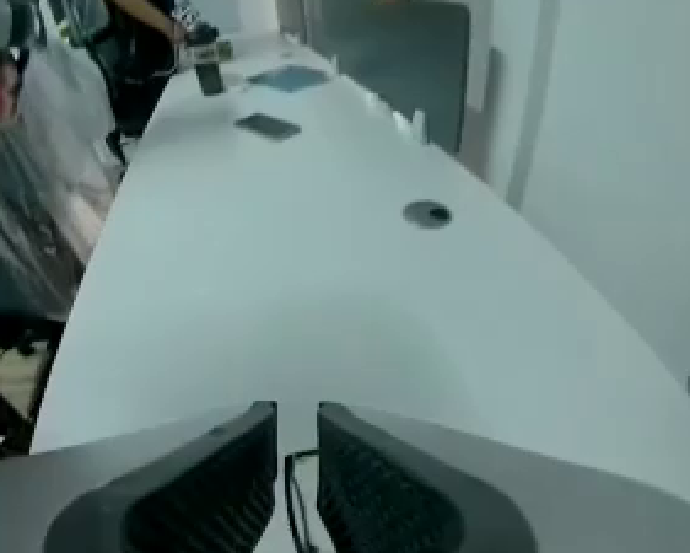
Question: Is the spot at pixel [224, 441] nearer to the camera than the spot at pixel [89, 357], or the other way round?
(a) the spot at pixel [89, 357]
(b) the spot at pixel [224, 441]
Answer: b

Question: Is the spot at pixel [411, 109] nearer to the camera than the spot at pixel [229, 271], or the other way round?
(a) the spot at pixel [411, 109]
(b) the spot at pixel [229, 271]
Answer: b

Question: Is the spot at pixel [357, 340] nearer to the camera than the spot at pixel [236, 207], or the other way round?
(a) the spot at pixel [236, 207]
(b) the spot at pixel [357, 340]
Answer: b

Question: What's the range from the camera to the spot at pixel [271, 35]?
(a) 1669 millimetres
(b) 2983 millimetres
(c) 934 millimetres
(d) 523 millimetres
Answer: a

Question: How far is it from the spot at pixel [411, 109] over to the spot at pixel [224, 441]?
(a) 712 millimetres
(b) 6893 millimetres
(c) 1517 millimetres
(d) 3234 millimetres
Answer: a

